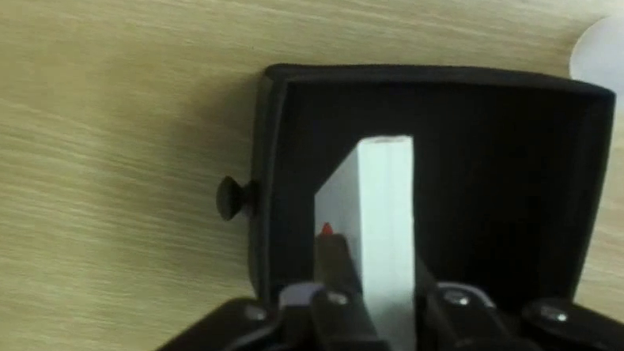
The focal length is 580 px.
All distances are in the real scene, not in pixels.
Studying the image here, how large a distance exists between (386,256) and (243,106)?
0.204 m

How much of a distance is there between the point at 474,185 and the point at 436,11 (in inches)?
4.08

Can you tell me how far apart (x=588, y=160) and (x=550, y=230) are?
41mm

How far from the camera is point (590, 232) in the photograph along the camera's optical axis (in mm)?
311

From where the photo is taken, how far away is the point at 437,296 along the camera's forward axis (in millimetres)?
131

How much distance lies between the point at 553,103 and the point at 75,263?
28.1cm

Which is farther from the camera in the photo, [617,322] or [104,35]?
[104,35]

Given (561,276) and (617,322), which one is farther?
(561,276)

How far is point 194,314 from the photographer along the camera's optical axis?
1.161ft

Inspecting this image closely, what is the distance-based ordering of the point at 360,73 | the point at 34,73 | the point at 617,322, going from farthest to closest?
the point at 34,73, the point at 360,73, the point at 617,322

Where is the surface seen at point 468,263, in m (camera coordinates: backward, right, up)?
(-0.364, 0.096, -0.055)

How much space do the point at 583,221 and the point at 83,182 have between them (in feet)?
0.885

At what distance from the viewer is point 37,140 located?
0.313 metres

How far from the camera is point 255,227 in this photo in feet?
1.005

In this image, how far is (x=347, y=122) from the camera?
0.335 m

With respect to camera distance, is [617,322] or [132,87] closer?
[617,322]

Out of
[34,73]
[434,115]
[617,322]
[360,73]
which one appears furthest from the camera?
[434,115]

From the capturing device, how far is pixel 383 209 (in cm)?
14.2

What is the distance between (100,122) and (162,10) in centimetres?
7.0

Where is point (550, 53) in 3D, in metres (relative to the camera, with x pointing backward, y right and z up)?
(-0.351, 0.136, 0.070)

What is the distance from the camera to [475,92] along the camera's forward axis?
342mm

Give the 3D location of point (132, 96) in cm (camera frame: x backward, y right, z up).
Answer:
(-31.7, -9.9, 4.4)

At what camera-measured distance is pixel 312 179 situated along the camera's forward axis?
0.339 metres
